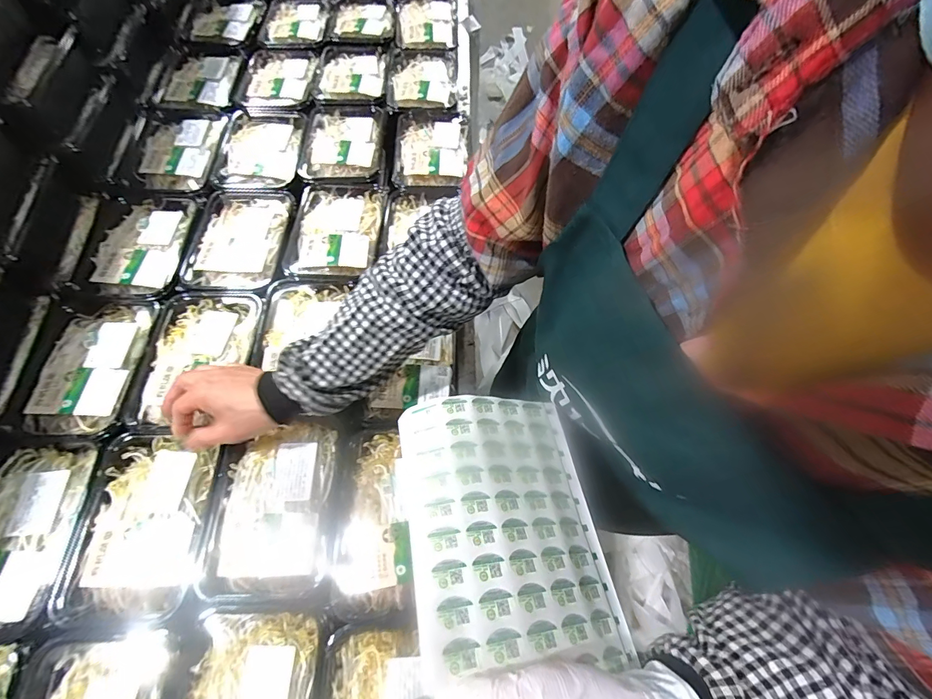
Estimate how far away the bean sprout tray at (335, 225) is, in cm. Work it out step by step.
Opposite edges: (291, 233), (380, 233)
Real span ≈ 13.0 cm
Span in pixels = 380 − 291 = 89 px
Focal length ≈ 390 px
Depth = focal length × real span / span in pixels = 390 × 13.0 / 89 = 57.0 cm
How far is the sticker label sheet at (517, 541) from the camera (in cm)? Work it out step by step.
Opposite edges: (491, 396), (523, 665)
Real span ≈ 20.5 cm
Span in pixels = √((523 − 491)² + (665 − 396)²) = 271 px
Depth = focal length × real span / span in pixels = 390 × 20.5 / 271 = 29.5 cm
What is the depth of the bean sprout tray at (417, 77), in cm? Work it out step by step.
Opposite edges: (388, 81), (454, 81)
Real span ≈ 12.2 cm
Span in pixels = 454 − 388 = 66 px
Depth = focal length × real span / span in pixels = 390 × 12.2 / 66 = 72.1 cm
